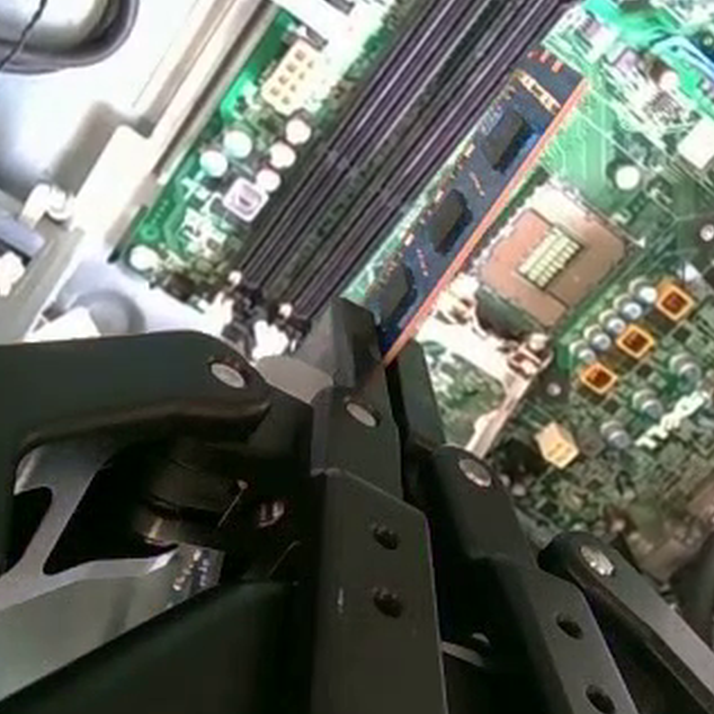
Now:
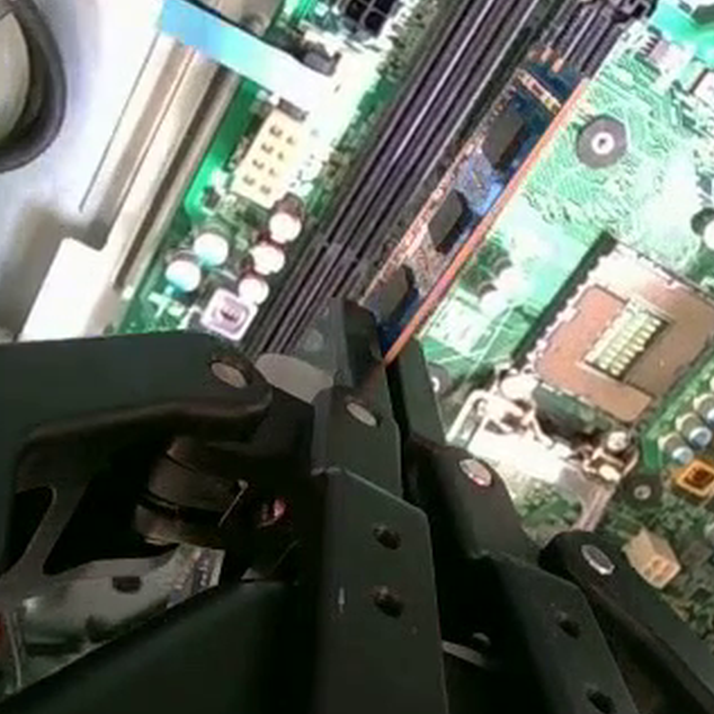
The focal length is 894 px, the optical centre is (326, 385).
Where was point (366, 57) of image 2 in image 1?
[373, 7]
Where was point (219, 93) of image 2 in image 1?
[259, 21]
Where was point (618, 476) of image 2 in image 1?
[535, 370]
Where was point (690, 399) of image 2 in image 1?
[596, 313]
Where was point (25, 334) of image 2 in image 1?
[79, 201]
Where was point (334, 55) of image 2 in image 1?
[350, 2]
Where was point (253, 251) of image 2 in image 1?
[270, 148]
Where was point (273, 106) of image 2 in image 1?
[299, 37]
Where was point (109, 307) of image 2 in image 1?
[147, 189]
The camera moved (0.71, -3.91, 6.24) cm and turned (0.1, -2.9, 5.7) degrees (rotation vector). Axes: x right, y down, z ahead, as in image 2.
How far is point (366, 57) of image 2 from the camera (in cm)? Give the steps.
Match in image 1: (373, 7)
Lens distortion: small
With the camera's turn undone = (373, 7) rotated by (-0.1, 2.9, -5.7) degrees = (381, 3)
Shift in y = 3 − 57 = -54 px
Pixels from centre = 3 − 385 = -382 px
Depth = (focal length × move down − pixels from centre × move ahead) / shift = (894 × (-3.91) − (-382) × 6.24) / (-54) = (-3495.54 − (-2383.68)) / (-54) = -1111.86 / (-54) = 20.6 cm
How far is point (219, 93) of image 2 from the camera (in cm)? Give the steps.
Match in image 1: (259, 21)
Lens distortion: small
With the camera's turn undone = (259, 21) rotated by (-0.1, 2.9, -5.7) degrees = (269, 30)
Shift in y = 30 − 93 = -63 px
Pixels from centre = 30 − 385 = -355 px
Depth = (focal length × move down − pixels from centre × move ahead) / shift = (894 × (-3.91) − (-355) × 6.24) / (-63) = (-3495.54 − (-2215.2)) / (-63) = -1280.34 / (-63) = 20.3 cm
